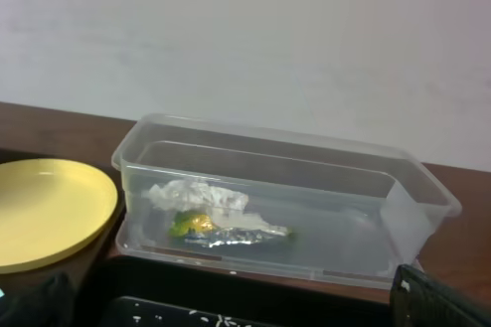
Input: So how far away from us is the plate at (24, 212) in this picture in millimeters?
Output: 352
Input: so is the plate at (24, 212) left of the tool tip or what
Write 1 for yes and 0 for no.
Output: 1
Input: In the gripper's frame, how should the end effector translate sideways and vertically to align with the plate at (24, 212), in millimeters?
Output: 223 to the left, 110 down
